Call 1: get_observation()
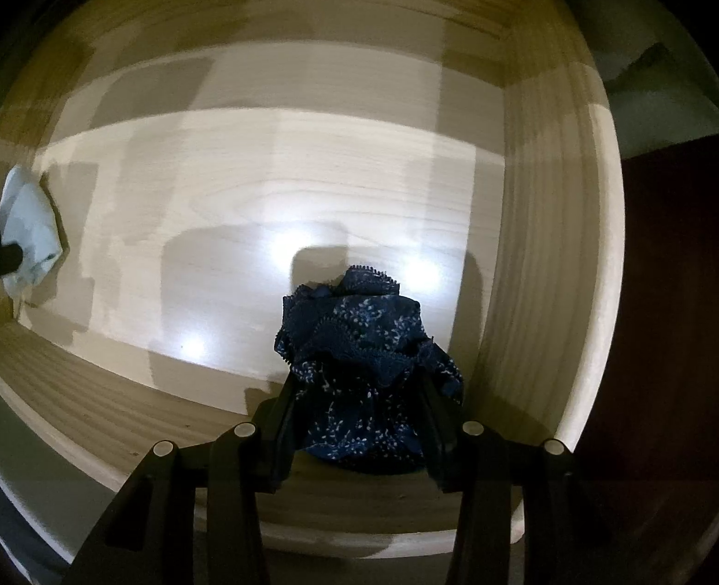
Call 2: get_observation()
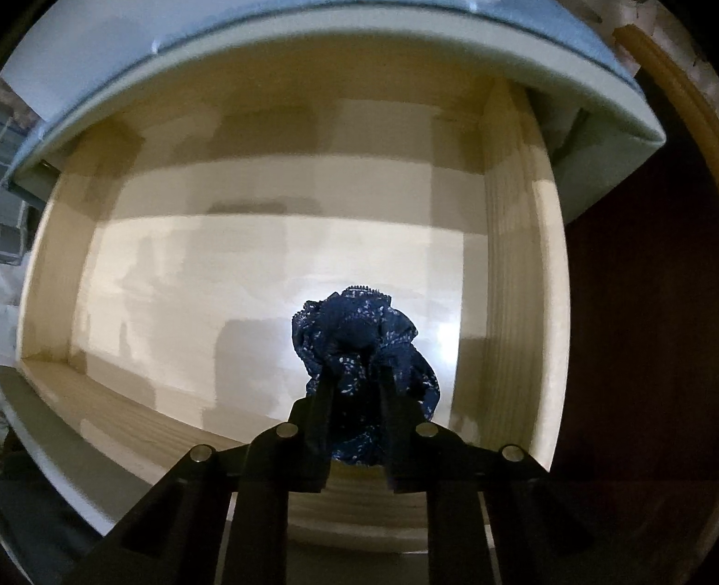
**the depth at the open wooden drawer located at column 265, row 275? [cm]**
Close to 18 cm.

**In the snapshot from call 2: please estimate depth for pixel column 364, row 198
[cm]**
About 19 cm.

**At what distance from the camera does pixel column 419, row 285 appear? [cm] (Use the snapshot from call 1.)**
Around 13 cm.

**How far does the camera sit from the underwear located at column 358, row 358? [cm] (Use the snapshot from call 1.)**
10 cm from the camera.

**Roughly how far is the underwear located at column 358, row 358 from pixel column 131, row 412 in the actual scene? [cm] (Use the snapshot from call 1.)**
Looks like 14 cm.

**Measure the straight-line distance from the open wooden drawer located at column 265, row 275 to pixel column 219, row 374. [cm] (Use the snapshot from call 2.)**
That's roughly 7 cm.

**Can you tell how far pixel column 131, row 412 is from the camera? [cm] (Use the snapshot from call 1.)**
Its depth is about 11 cm.

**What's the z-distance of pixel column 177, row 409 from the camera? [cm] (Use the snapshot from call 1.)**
That's 13 cm.

